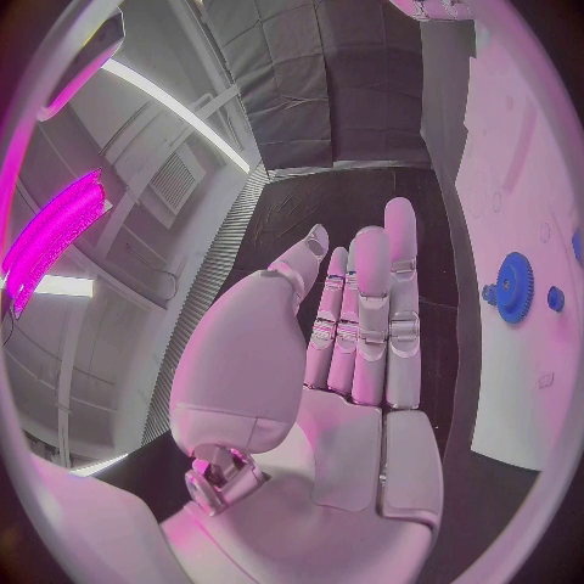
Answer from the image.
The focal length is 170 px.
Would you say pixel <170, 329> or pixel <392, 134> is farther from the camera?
pixel <170, 329>
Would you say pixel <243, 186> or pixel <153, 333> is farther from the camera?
pixel <243, 186>
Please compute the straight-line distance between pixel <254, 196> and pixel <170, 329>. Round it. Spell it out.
four feet
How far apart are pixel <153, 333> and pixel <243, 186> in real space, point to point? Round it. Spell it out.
five feet
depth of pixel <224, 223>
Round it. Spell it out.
five feet
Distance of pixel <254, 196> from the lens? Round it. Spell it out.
five feet
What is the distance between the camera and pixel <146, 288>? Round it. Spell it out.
four feet
